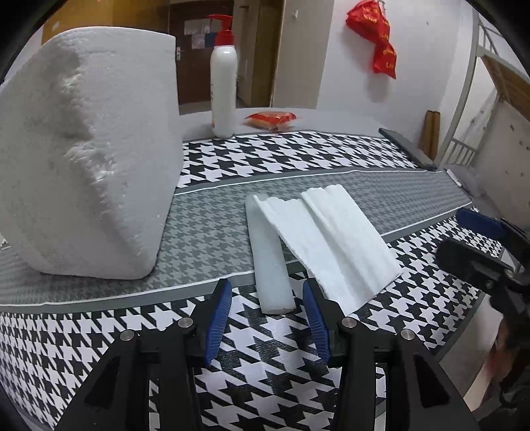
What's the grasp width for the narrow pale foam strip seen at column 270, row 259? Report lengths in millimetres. 23 mm
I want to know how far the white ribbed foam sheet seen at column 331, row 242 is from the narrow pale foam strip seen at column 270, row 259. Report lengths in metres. 0.055 m
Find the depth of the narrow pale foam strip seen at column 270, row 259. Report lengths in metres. 0.148 m
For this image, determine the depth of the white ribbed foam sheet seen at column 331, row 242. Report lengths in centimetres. 16.4 cm
